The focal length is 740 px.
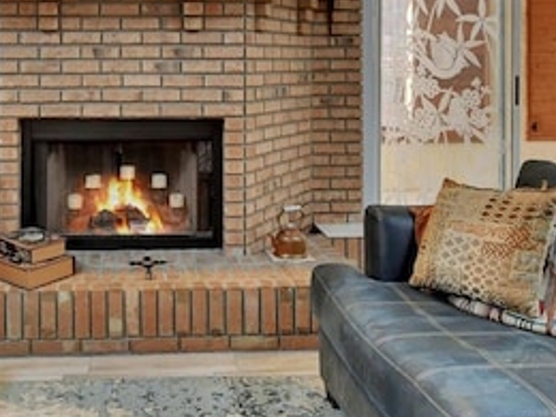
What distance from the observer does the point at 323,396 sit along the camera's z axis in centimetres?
267

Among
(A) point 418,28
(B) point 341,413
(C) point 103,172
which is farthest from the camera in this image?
(A) point 418,28

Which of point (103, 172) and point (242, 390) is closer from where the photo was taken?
point (242, 390)

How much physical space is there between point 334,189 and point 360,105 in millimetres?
492

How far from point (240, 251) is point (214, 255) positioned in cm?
13

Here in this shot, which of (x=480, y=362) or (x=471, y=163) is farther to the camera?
(x=471, y=163)

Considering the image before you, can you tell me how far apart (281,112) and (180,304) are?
4.07 feet

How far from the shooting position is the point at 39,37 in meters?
3.32

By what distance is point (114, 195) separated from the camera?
12.0 feet

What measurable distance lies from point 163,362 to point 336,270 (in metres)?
0.85

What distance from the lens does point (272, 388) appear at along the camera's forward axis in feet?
8.93

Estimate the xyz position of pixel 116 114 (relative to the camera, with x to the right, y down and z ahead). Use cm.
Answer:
(-77, -45, 343)

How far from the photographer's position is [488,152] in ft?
14.8

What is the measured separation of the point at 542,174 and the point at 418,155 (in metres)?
1.73

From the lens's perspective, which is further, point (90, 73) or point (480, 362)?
point (90, 73)

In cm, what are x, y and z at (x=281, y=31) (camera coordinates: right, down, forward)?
(1, -90, 375)

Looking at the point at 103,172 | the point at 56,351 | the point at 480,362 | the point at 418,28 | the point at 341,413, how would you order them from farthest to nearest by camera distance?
the point at 418,28 → the point at 103,172 → the point at 56,351 → the point at 341,413 → the point at 480,362

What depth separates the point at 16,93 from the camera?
3.33 meters

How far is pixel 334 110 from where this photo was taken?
13.9 ft

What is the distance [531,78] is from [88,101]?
495cm

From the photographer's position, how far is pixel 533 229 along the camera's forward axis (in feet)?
7.31

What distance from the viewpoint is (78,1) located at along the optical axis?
10.9 ft

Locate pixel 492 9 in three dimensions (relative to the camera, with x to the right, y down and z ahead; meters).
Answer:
(1.21, -1.15, 4.41)
